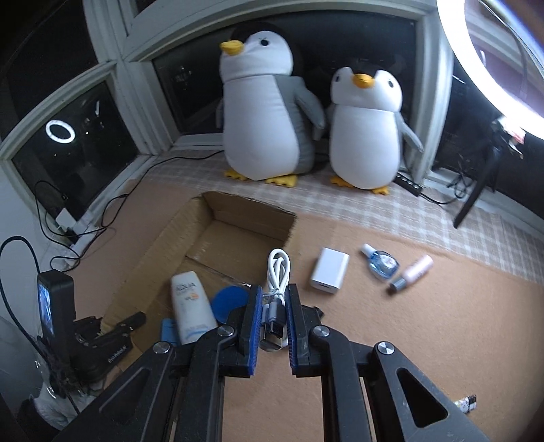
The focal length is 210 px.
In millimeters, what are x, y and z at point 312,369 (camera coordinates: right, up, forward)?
(14, -48, 64)

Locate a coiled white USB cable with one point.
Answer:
(278,272)

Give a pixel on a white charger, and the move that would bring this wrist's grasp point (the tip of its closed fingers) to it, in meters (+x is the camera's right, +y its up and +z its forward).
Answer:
[329,275], offset (0.063, -0.009, 0.105)

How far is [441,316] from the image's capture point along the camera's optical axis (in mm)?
189

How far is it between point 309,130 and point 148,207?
0.37 m

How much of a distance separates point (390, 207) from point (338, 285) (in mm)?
179

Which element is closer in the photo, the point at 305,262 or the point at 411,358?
the point at 411,358

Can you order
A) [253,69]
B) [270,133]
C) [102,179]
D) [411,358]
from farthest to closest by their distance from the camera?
1. [102,179]
2. [270,133]
3. [253,69]
4. [411,358]

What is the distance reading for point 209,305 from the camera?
235 mm

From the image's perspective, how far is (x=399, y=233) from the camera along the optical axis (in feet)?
0.91

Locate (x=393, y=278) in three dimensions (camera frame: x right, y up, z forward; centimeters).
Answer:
(15.5, -5.5, 23.6)

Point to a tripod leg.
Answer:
[473,201]

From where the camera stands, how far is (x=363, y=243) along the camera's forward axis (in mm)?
276

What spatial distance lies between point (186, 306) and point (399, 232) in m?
0.31

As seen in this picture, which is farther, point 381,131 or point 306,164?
point 306,164

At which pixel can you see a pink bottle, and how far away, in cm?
(413, 274), 21.7 cm

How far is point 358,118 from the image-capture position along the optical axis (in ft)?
0.81

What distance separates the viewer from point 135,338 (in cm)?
22.9

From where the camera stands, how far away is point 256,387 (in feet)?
0.61

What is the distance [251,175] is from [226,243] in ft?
0.48

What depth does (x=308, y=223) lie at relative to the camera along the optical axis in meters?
0.31

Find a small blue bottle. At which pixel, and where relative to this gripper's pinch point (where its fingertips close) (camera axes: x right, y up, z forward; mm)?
(381, 264), offset (135, 1, 109)
